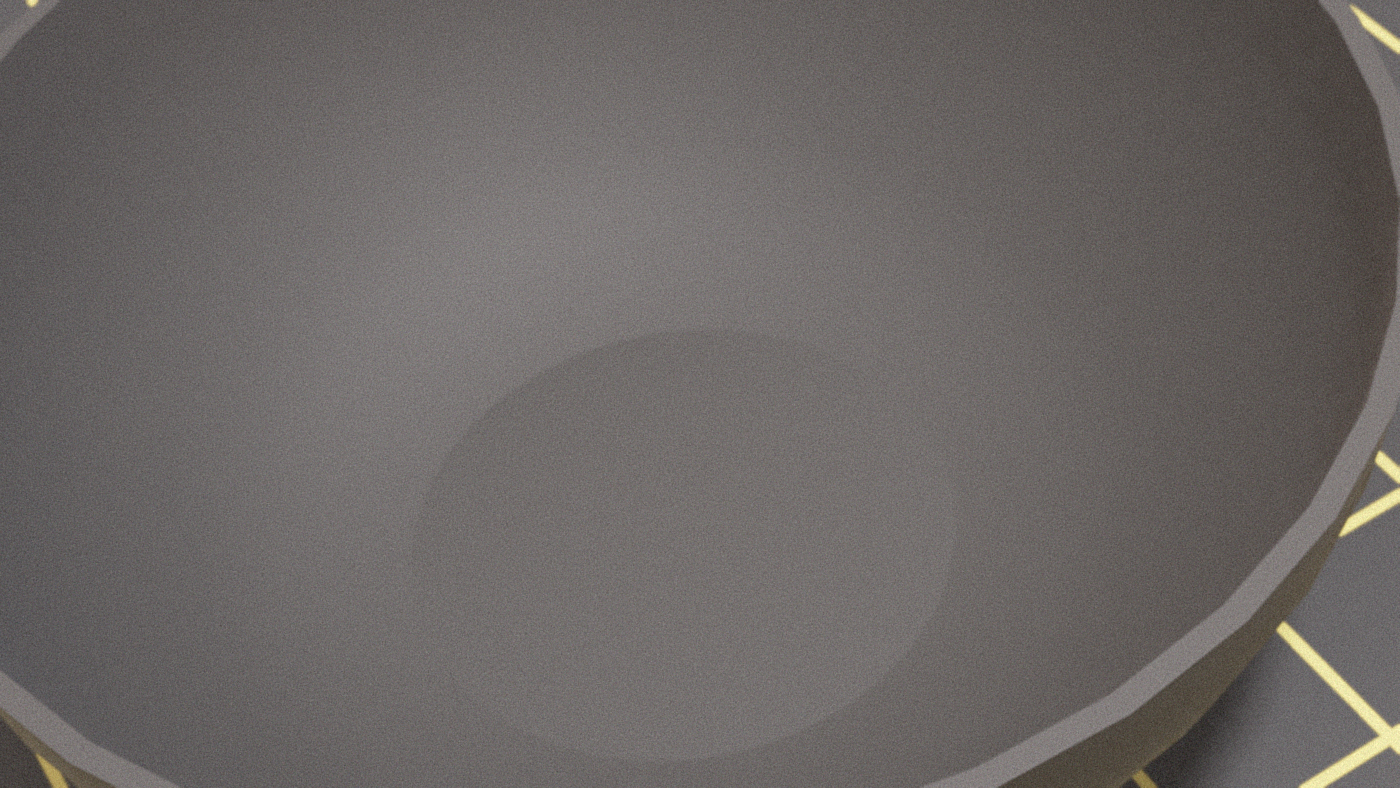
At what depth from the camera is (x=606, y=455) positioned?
1.208 ft

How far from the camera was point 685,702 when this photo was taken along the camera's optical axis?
0.339 meters

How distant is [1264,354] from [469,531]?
111 mm

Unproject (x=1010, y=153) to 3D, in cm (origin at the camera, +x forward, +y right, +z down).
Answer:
(37.3, 4.4, -3.4)

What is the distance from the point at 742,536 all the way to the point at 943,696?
0.129ft

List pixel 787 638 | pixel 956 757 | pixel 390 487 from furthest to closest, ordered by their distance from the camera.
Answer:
pixel 390 487
pixel 787 638
pixel 956 757

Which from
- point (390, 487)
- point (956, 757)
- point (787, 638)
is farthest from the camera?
point (390, 487)

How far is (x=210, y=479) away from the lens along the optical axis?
1.173 ft

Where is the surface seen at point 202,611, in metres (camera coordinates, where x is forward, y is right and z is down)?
(0.342, -0.065, 0.029)

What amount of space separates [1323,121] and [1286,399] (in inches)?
1.39

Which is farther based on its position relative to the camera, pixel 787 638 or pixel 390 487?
pixel 390 487

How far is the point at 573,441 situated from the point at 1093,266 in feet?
0.253

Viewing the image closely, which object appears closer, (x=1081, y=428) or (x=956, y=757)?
(x=956, y=757)

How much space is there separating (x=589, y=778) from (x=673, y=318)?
80 millimetres

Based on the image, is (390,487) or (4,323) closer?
(4,323)

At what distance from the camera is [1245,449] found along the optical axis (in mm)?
327

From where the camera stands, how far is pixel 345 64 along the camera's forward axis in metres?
0.382

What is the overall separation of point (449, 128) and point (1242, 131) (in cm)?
11.8

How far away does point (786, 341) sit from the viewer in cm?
37.9

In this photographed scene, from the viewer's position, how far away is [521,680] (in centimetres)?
34.4

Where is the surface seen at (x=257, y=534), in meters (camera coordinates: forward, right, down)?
(0.356, -0.060, 0.019)

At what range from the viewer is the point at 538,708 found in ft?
1.117

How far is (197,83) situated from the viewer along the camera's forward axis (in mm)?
369
